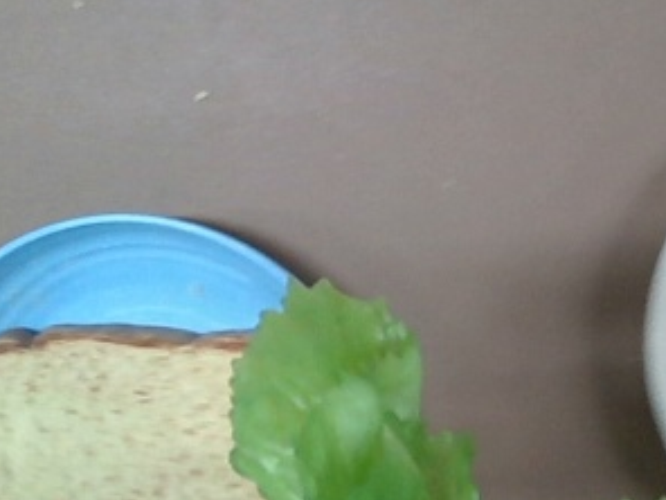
Tell me which of the point at (277, 154) and the lettuce at (379, 449) sits nearer to the lens.
The lettuce at (379, 449)

From the camera, how far is the point at (349, 264)? Roughly is fine.
About 36 centimetres

depth of the point at (30, 39)
Roughly is fine.
About 37 centimetres

How much distance separates the camera from the point at (329, 28)? Roughly is fine.
About 35 centimetres

How far away does the point at (615, 435) sit from the point where this was shot? Roughly is fine.
About 34 centimetres

